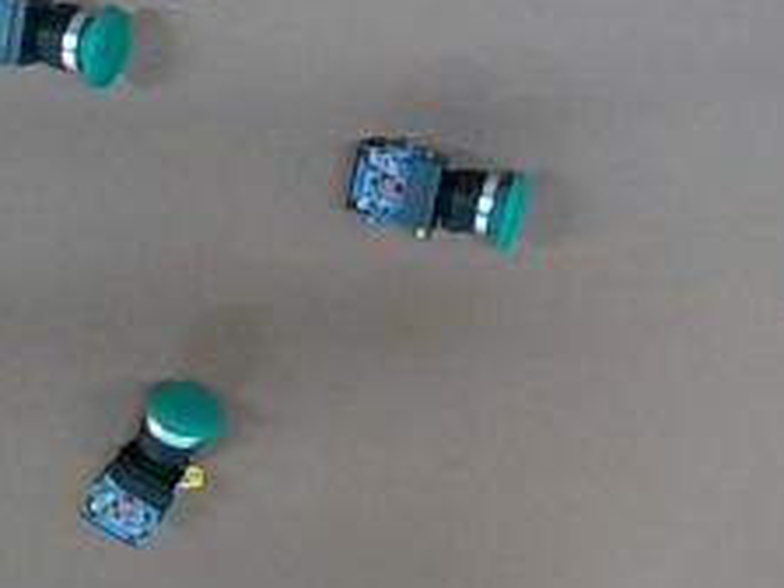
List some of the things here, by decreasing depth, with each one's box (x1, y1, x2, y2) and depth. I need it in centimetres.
small electronic component: [84, 382, 224, 546], 65.3 cm
small electronic component: [346, 136, 528, 252], 61.9 cm

